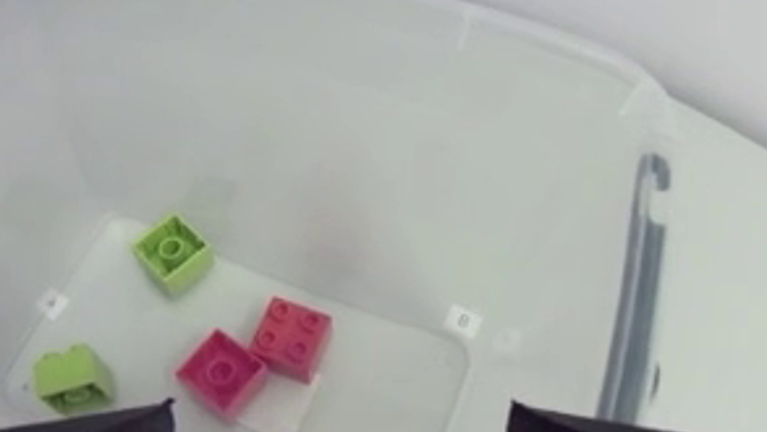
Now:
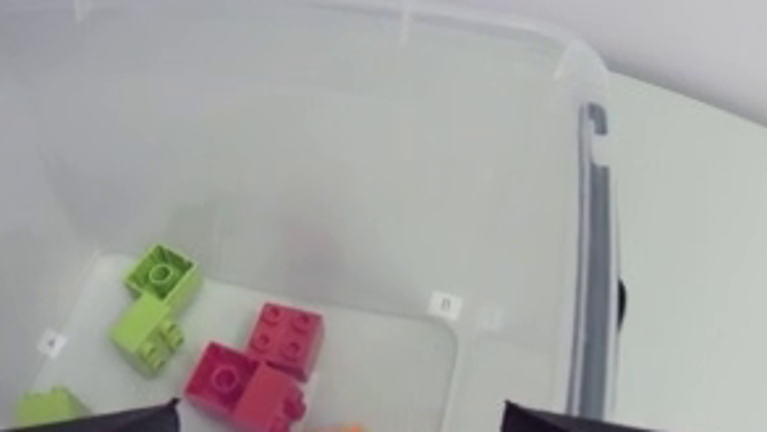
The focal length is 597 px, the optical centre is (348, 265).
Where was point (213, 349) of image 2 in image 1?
[216, 337]
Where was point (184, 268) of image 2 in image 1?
[196, 246]
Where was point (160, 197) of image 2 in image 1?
[180, 169]
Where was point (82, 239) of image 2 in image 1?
[95, 199]
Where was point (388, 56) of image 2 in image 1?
[442, 61]
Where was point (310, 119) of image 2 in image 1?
[348, 114]
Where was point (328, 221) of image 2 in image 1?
[353, 220]
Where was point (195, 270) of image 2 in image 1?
[206, 250]
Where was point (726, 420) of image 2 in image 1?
out of view
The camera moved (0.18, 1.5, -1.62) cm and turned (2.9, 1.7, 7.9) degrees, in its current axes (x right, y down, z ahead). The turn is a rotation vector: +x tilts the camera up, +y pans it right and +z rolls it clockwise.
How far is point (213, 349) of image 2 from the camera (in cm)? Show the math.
Same point in image 1: (216, 337)
Lens distortion: small
Corrected for the turn = (216, 337) rotated by (-2.9, -1.7, -7.9) degrees = (210, 387)
Shift in y = 387 - 349 = 38 px
Pixels from centre = 387 - 265 = 122 px
Depth = (focal length * move down - pixels from centre * move ahead) / shift = (597 * 1.5 - 122 * (-1.62)) / 38 = (895.5 - (-197.64)) / 38 = 1093.14 / 38 = 28.8 cm
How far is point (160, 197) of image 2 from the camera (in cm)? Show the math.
Same point in image 1: (180, 169)
Lens distortion: small
Corrected for the turn = (180, 169) rotated by (-2.9, -1.7, -7.9) degrees = (152, 224)
Shift in y = 224 - 197 = 27 px
Pixels from centre = 224 - 265 = -41 px
Depth = (focal length * move down - pixels from centre * move ahead) / shift = (597 * 1.5 - (-41) * (-1.62)) / 27 = (895.5 - 66.42) / 27 = 829.08 / 27 = 30.7 cm
